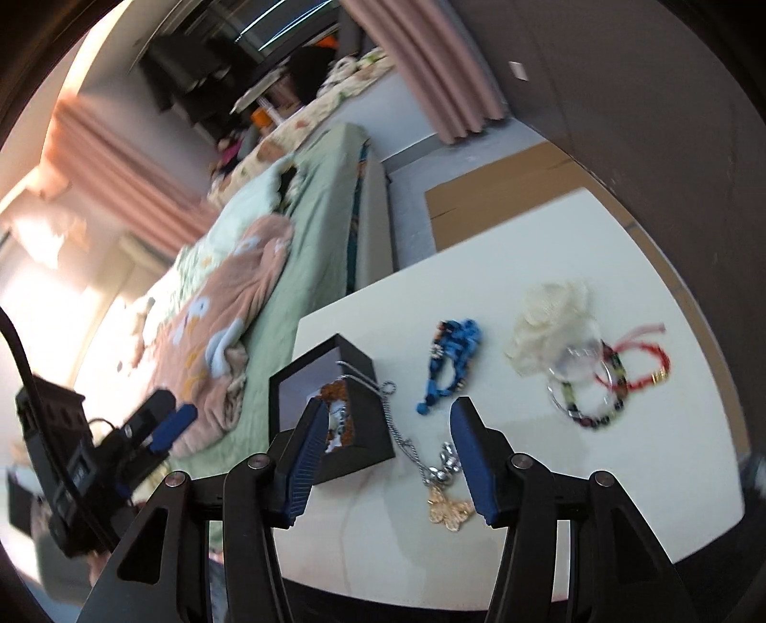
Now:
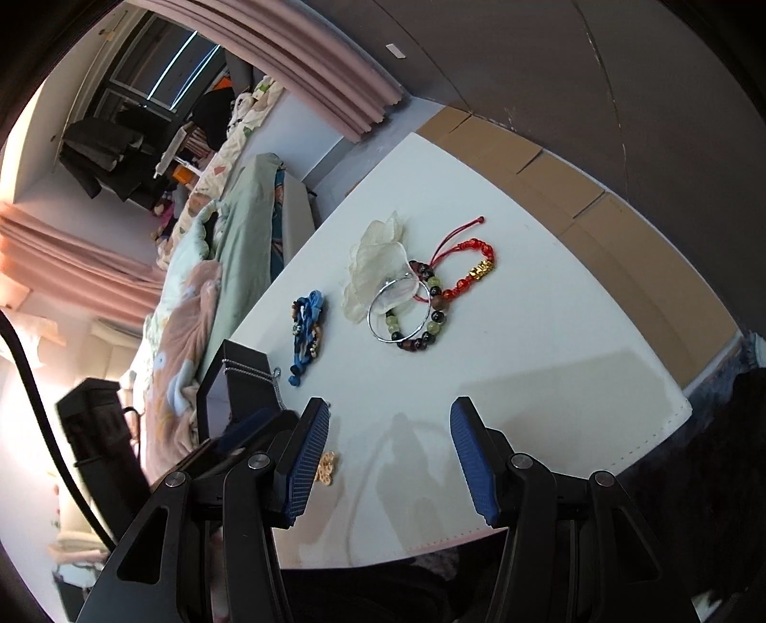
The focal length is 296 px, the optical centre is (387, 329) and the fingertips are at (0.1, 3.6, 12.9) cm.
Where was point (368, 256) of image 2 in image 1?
[566, 320]
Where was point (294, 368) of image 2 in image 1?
[430, 397]
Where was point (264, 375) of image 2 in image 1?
[375, 387]
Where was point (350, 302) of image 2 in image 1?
[522, 353]
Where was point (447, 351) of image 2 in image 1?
[617, 437]
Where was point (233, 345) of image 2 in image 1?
[347, 344]
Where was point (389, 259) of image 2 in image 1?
[580, 329]
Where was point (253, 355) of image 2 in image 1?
[363, 359]
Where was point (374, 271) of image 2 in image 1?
[563, 335]
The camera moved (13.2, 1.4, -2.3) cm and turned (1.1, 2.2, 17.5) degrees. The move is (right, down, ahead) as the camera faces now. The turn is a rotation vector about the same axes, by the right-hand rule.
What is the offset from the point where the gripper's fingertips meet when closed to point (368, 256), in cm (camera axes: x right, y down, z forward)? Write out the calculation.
Match in image 1: (566, 320)
Lens distortion: too large to triangulate
Depth by eye ≈ 22.0 cm
Right of the camera ≈ -1.5 cm
Down from the camera ≈ -5.6 cm
Offset = (right, down, depth) − fingertips = (-1.5, -5.6, 22.0) − (0.1, 3.6, 12.9) = (-1.6, -9.2, 9.1) cm
Between the fingers? no
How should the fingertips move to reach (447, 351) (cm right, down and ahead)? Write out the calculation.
Match in image 1: (617, 437)
Lens distortion: too large to triangulate
Depth by eye ≈ 17.6 cm
Right of the camera = (x − centre x) × depth / focal length = (447 − 387) × 17.6 / 296 = 3.6 cm
Down from the camera = (y − centre y) × depth / focal length = (351 − 329) × 17.6 / 296 = 1.3 cm
Offset = (right, down, depth) − fingertips = (3.6, 1.3, 17.6) − (0.1, 3.6, 12.9) = (3.5, -2.3, 4.7) cm
Between the fingers? no
